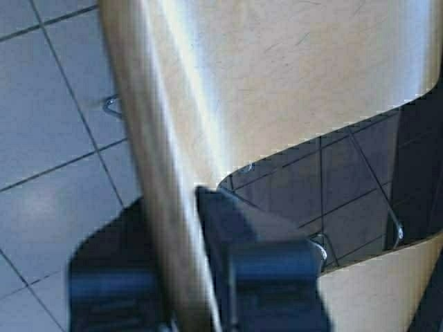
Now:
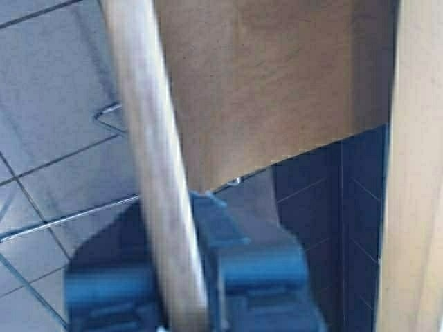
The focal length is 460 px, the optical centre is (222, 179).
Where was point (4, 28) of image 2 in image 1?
out of view
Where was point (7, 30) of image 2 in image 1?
out of view
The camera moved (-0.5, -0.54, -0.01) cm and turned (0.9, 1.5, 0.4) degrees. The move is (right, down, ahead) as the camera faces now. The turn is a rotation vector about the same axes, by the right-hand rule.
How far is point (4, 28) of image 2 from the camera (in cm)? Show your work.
In image 1: out of view, so can't triangulate
Depth by eye ≈ 71.4 cm
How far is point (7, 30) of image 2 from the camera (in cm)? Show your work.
In image 1: out of view, so can't triangulate
Depth by eye ≈ 71.6 cm
